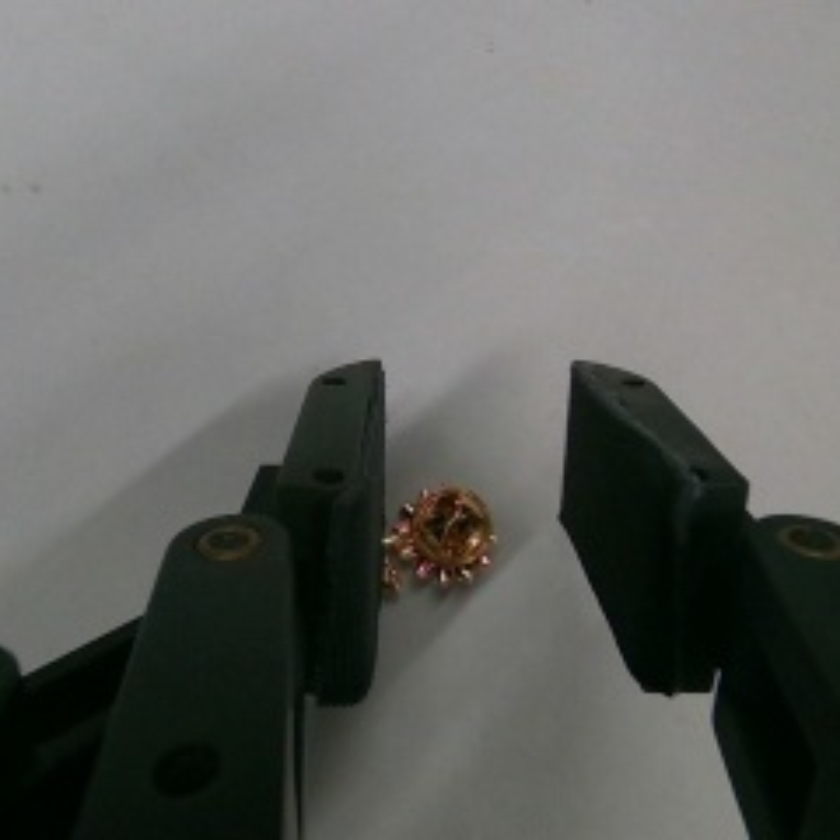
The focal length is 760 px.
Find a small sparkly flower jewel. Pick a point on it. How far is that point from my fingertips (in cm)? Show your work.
Where the fingertips would meet: pixel (491, 434), depth ≈ 11.2 cm
Small sparkly flower jewel: pixel (442, 537), depth ≈ 11.2 cm
Forward = object depth - fingertip depth = 11.2 - 11.2 = 0.0 cm
Right of the fingertips ≈ -0.7 cm
Down from the fingertips ≈ 1.5 cm
Distance = √(forward² + right² + down²) = √(0.0² + (-0.7)² + 1.5²) = 1.7 cm
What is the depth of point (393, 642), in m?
0.107
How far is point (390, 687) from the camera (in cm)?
10.6
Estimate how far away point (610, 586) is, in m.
0.087
